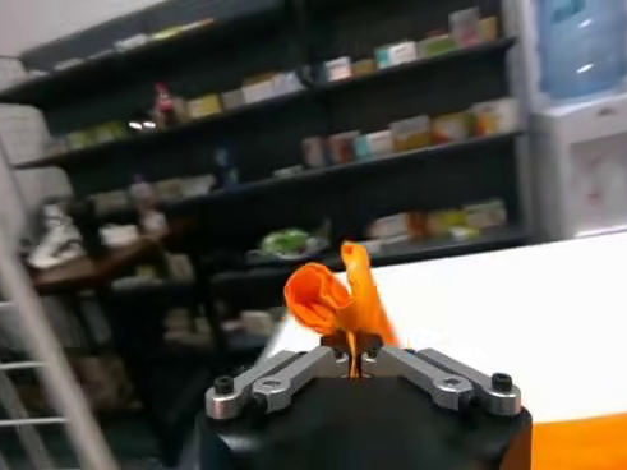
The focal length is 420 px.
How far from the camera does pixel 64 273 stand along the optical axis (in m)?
1.35

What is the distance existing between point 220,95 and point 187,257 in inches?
28.87

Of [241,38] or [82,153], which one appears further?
[82,153]

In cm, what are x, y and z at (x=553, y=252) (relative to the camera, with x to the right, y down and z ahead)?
(34.8, 2.5, 59.6)

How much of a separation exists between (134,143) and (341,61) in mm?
1120

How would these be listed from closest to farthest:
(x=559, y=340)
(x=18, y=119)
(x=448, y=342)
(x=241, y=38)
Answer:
(x=559, y=340)
(x=448, y=342)
(x=241, y=38)
(x=18, y=119)

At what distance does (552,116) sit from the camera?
1355 mm

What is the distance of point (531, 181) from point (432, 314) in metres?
1.39

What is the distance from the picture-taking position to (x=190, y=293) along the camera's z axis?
7.214ft

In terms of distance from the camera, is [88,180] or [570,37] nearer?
[570,37]

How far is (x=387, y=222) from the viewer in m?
1.80

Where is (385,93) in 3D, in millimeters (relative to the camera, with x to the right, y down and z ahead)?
(304, -597, 1785)

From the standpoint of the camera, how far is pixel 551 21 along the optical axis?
4.357ft

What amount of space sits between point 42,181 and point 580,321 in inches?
100.25

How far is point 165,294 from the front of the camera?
2.24 metres

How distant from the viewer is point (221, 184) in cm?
187.2

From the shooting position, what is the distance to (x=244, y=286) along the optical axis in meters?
2.03

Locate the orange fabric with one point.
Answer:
[339, 300]
